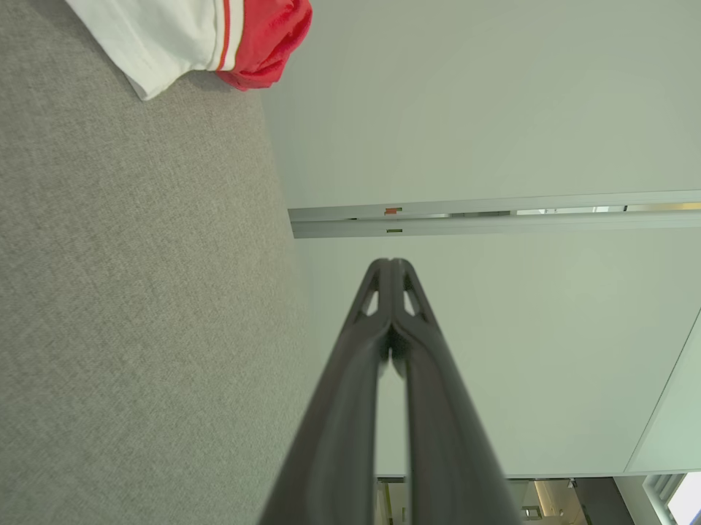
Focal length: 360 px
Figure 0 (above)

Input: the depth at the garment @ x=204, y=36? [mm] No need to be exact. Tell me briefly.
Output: It's 194 mm away.
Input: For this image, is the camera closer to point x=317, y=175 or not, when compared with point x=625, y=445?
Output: yes
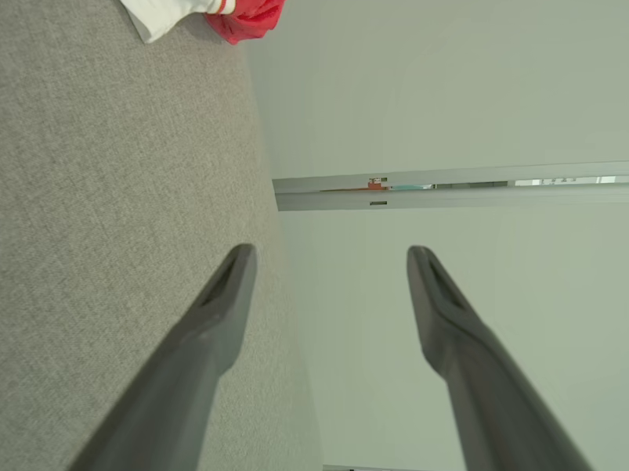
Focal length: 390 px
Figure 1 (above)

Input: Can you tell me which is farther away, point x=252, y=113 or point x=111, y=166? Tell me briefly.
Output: I think point x=252, y=113.
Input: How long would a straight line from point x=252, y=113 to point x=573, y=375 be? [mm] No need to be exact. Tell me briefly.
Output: My estimate is 944 mm.
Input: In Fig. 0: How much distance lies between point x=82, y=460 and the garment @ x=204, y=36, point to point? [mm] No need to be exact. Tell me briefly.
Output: Approximately 221 mm.
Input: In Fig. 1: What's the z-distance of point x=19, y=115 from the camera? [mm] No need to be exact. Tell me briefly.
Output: 139 mm, roughly.
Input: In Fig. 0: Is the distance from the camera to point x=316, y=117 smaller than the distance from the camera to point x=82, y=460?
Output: no
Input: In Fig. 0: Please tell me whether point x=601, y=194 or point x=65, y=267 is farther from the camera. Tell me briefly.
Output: The more distant is point x=601, y=194.
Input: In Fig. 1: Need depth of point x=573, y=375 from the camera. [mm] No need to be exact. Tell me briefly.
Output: The camera is 871 mm from point x=573, y=375.
